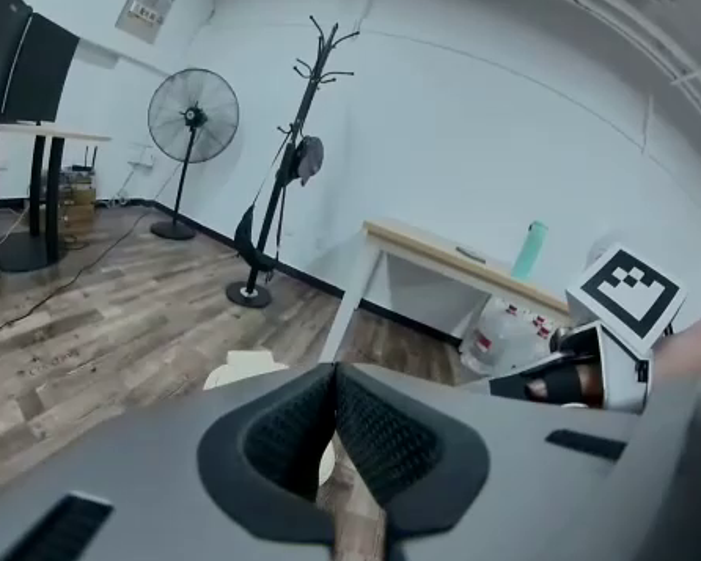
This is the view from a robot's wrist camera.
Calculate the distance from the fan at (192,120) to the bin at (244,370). 222 cm
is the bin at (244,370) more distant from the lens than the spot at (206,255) nope
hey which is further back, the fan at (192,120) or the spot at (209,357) the fan at (192,120)
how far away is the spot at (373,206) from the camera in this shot 184 cm
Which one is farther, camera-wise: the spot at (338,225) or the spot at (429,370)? the spot at (338,225)
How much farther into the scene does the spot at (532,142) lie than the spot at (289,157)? 22 cm
